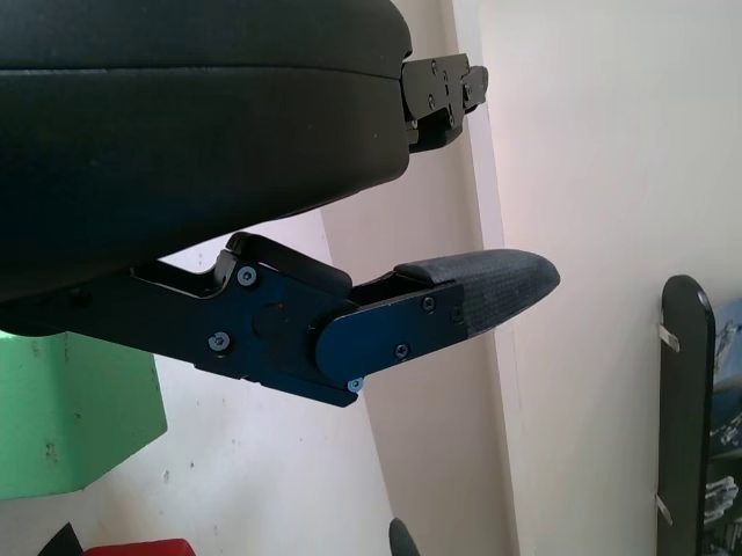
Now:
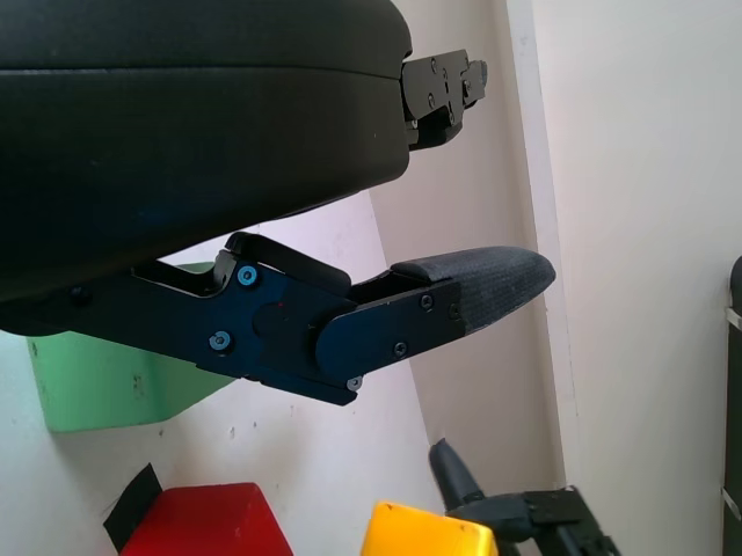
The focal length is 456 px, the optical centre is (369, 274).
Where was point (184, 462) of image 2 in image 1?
[109, 515]
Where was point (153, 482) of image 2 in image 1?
[73, 543]
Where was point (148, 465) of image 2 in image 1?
[67, 524]
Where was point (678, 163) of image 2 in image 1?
[615, 189]
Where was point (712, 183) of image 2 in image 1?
[644, 208]
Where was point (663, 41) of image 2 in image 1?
[600, 73]
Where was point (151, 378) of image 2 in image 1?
[67, 443]
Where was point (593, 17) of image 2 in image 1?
[536, 46]
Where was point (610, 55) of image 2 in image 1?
[552, 83]
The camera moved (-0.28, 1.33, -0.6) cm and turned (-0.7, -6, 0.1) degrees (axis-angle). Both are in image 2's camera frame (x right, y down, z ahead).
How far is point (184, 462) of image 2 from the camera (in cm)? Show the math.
Match in image 1: (109, 515)
Lens distortion: small
Without the rotation = (109, 515) rotated by (0.7, 6, -0.1) degrees = (171, 496)
Shift in y = 496 - 462 = 34 px
Pixels from centre = 496 - 274 = 222 px
Depth = (focal length * move down - pixels from centre * move ahead) / shift = (456 * 1.33 - 222 * (-0.6)) / 34 = (606.48 - (-133.2)) / 34 = 739.68 / 34 = 21.8 cm
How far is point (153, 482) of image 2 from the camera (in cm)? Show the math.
Match in image 1: (73, 543)
Lens distortion: small
Without the rotation = (73, 543) rotated by (0.7, 6, -0.1) degrees = (139, 521)
Shift in y = 521 - 482 = 39 px
Pixels from centre = 521 - 274 = 247 px
Depth = (focal length * move down - pixels from centre * move ahead) / shift = (456 * 1.33 - 247 * (-0.6)) / 39 = (606.48 - (-148.2)) / 39 = 754.68 / 39 = 19.4 cm
